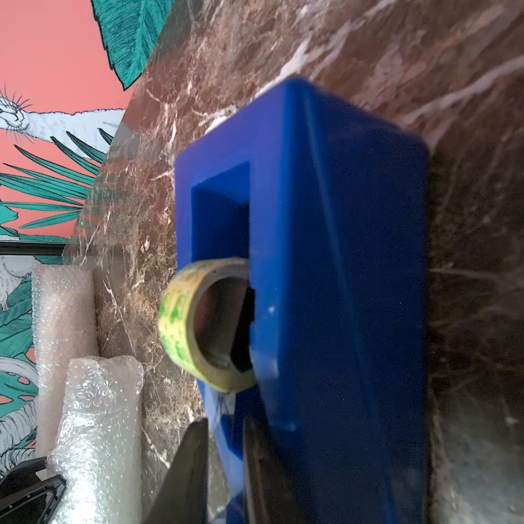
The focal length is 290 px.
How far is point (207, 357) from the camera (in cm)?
8.3
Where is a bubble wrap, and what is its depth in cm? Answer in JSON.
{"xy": [96, 455], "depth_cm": 29.2}
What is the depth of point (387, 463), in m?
0.085
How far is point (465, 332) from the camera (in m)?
0.091
